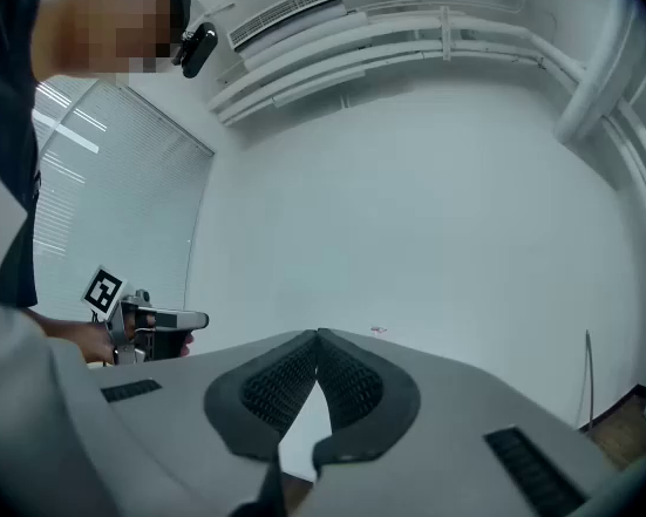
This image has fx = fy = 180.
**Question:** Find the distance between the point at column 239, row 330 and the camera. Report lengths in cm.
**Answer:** Maybe 114cm.

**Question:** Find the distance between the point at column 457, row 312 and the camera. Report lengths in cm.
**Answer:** Maybe 71cm.

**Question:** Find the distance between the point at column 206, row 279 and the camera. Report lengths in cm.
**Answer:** Maybe 132cm.

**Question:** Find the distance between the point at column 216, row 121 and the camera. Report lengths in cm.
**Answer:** Maybe 128cm.

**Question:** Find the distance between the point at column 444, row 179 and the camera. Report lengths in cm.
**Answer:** Maybe 83cm.

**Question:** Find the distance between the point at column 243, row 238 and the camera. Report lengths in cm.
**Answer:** Maybe 131cm.

